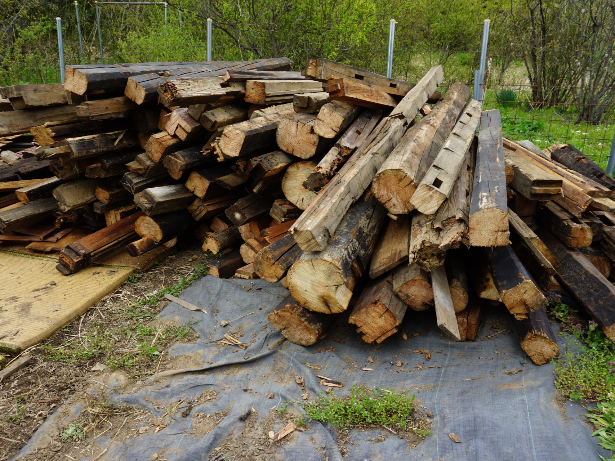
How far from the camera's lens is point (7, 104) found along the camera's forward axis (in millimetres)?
4894

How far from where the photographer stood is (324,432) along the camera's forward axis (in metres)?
2.37

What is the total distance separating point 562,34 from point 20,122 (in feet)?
32.8

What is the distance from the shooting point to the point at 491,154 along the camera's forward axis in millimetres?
3411

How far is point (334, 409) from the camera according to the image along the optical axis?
247 cm

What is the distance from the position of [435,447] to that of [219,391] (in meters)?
1.34

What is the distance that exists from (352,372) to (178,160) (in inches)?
98.8

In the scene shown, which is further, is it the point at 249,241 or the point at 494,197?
the point at 249,241

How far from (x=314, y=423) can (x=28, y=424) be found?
1765mm

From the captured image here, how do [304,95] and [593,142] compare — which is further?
[593,142]

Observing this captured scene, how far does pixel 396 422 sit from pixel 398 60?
988 centimetres

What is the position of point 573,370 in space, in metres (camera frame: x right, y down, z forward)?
(1.59, 0.84, 2.56)

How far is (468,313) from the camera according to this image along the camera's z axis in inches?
120

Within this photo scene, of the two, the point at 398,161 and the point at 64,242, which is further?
the point at 64,242

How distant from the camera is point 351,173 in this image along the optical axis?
302 cm

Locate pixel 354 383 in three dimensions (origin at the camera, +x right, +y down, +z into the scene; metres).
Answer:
(0.30, 0.97, 2.73)

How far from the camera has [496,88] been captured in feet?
31.6

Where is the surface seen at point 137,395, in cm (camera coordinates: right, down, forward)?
(-109, 105, 274)

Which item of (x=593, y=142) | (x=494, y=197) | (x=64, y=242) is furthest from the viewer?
(x=593, y=142)

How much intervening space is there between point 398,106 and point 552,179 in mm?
1379

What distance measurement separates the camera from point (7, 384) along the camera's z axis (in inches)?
117

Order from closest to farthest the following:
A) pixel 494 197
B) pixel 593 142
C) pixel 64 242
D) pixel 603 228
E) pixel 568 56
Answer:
pixel 494 197 → pixel 603 228 → pixel 64 242 → pixel 593 142 → pixel 568 56

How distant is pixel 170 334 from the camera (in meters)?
3.42
